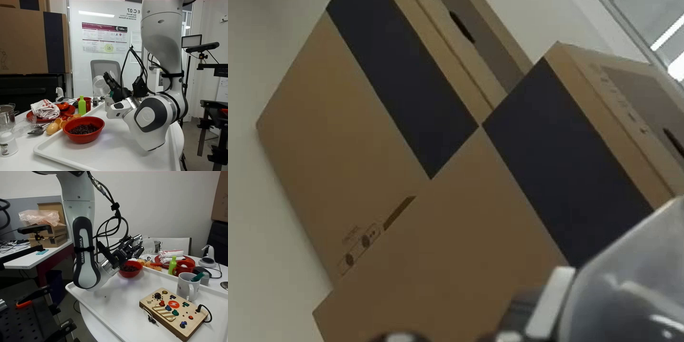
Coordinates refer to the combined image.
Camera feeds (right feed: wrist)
the jug at (650, 327) depth estimate (cm):
14
depth of pixel (531, 46) (cm):
165
nearer the camera, pixel (397, 87) or pixel (543, 91):
pixel (543, 91)
